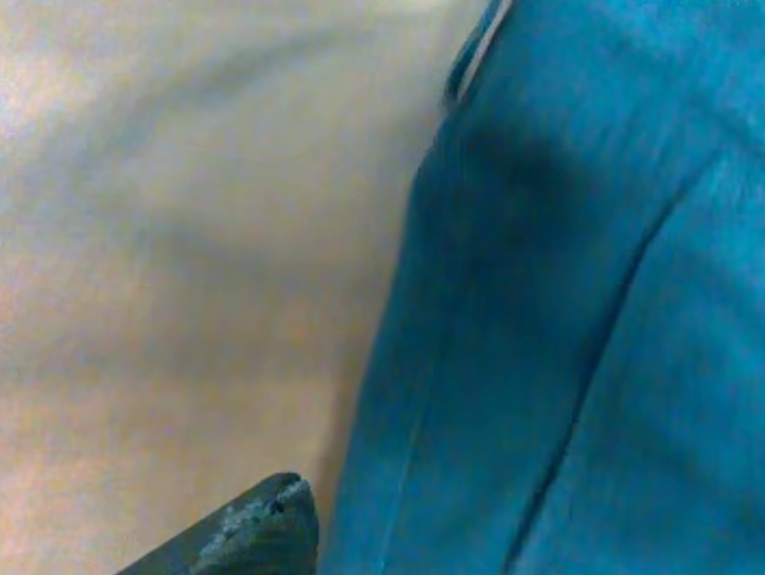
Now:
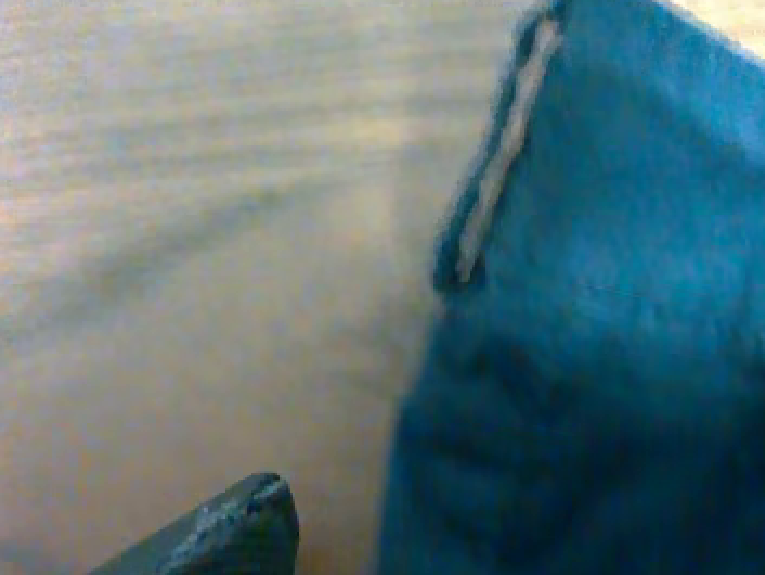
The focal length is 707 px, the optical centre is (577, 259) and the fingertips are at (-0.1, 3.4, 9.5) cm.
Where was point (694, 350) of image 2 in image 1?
[595, 159]
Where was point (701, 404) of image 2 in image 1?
[595, 194]
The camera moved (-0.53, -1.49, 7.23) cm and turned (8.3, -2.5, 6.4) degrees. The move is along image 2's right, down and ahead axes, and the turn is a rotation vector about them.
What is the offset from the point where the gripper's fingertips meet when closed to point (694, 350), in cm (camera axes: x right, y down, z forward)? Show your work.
In image 1: (595, 159)
Lens distortion: small
Corrected for the turn = (595, 159) rotated by (-8.3, 2.5, -6.4) degrees = (620, 259)
Shift in y = 259 - 350 = -91 px
Pixels from centre = 259 - 259 = 0 px
Depth = (focal length * move down - pixels from centre * move ahead) / shift = (707 * (-1.49) - 0 * 7.23) / (-91) = (-1053.43 - 0) / (-91) = -1053.43 / (-91) = 11.6 cm
Right of the camera = (x - centre x) * depth / focal length = (694 - 577) * 11.6 / 707 = 1.9 cm
Down from the camera = (y - centre y) * depth / focal length = (350 - 259) * 11.6 / 707 = 1.5 cm
From the fingertips = (right, down, depth) - fingertips = (1.9, 1.5, 11.6) - (-0.1, 3.4, 9.5) = (2.0, -1.9, 2.1) cm
Between the fingers? no
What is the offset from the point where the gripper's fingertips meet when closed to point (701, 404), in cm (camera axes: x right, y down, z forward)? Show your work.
In image 1: (595, 194)
Lens distortion: small
Corrected for the turn = (595, 194) rotated by (-8.3, 2.5, -6.4) degrees = (624, 293)
Shift in y = 293 - 404 = -111 px
Pixels from centre = 293 - 259 = 34 px
Depth = (focal length * move down - pixels from centre * move ahead) / shift = (707 * (-1.49) - 34 * 7.23) / (-111) = (-1053.43 - 245.82) / (-111) = -1299.25 / (-111) = 11.7 cm
Right of the camera = (x - centre x) * depth / focal length = (701 - 577) * 11.7 / 707 = 2.1 cm
Down from the camera = (y - centre y) * depth / focal length = (404 - 259) * 11.7 / 707 = 2.4 cm
From the fingertips = (right, down, depth) - fingertips = (2.1, 2.4, 11.7) - (-0.1, 3.4, 9.5) = (2.2, -1.0, 2.2) cm
Between the fingers? no
